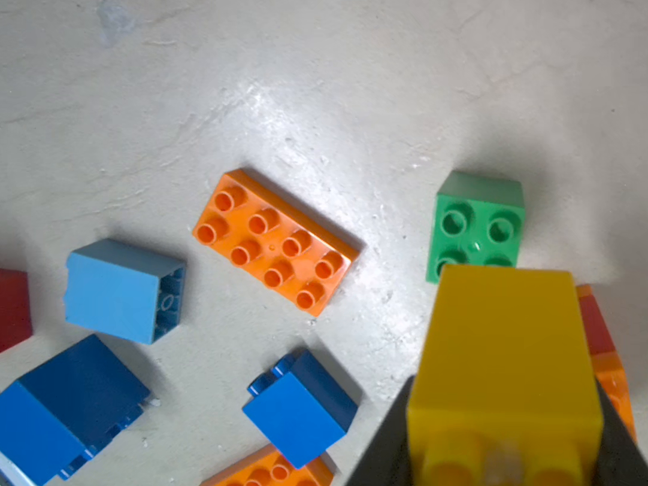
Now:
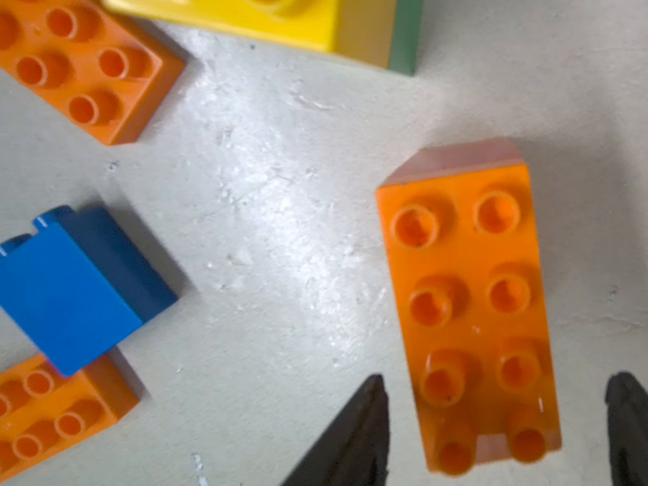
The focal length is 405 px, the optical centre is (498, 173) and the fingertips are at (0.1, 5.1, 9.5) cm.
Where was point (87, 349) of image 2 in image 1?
[309, 453]
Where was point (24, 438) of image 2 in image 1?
out of view
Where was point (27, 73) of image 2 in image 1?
[270, 280]
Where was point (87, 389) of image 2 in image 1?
[307, 474]
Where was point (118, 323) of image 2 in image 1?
[328, 433]
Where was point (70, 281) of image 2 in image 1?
[299, 409]
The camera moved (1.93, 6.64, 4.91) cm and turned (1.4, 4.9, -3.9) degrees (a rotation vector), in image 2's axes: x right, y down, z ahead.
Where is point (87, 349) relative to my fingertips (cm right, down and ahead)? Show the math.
Match in image 1: (309, 453)
Lens distortion: small
With the camera's turn undone = (309, 453) rotated by (-1.4, -4.9, 3.9) degrees = (240, 466)
Parallax in x = 240 − 87 = 153 px
Pixels from centre = 240 − 498 = -258 px
Depth = (focal length × move right − pixels from centre × move ahead) / parallax = (405 × 1.93 − (-258) × 4.91) / 153 = (781.65 − (-1266.78)) / 153 = 2048.43 / 153 = 13.4 cm
Right of the camera ≈ -13.7 cm
Down from the camera ≈ 5.4 cm
Offset = (right, down, depth) − fingertips = (-13.7, 5.4, 13.4) − (0.1, 5.1, 9.5) = (-13.8, 0.3, 3.9) cm
Would closing now pinch that exact spot? no
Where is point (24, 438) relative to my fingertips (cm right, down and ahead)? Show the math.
Match in image 1: out of view, so can't triangulate
Depth by eye ≈ 13.5 cm
Right of the camera ≈ -15.8 cm
Down from the camera ≈ 8.3 cm
Offset = (right, down, depth) − fingertips = (-15.8, 8.3, 13.5) − (0.1, 5.1, 9.5) = (-15.9, 3.2, 4.0) cm
Would closing now pinch that exact spot? no
